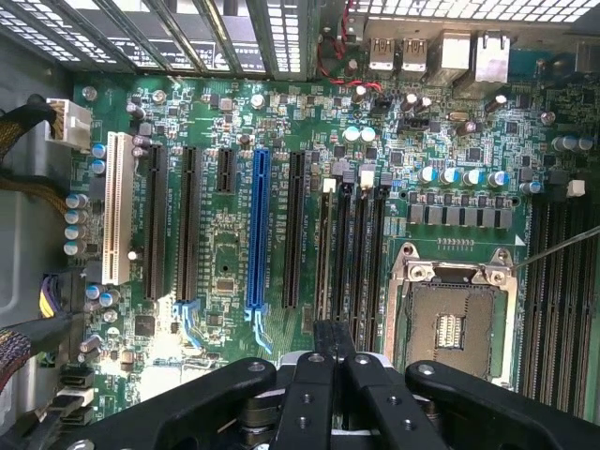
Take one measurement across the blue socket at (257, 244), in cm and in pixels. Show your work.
True span ~ 9.2 cm
Opposite edges: (254, 310), (263, 148)
Span in the image = sqrt((263 - 254)**2 + (310 - 148)**2) = 162 px
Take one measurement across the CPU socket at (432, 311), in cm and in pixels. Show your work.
True span ~ 7.6 cm
Opposite edges: (387, 308), (513, 317)
Span in the image = sqrt((513 - 387)**2 + (317 - 308)**2) = 126 px
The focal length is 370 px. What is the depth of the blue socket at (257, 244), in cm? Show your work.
Depth = focal length * true span / span in the image = 370 * 9.2 / 162 = 21.0 cm
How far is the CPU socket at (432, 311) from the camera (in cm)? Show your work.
Depth = focal length * true span / span in the image = 370 * 7.6 / 126 = 22.3 cm
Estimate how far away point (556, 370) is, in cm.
21.7
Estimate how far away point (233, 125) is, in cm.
21.5
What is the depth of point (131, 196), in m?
0.214
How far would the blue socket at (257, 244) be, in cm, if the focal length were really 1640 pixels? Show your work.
Depth = focal length * true span / span in the image = 1640 * 9.2 / 162 = 93.1 cm
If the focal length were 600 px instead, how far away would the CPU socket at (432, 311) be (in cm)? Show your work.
Depth = focal length * true span / span in the image = 600 * 7.6 / 126 = 36.2 cm
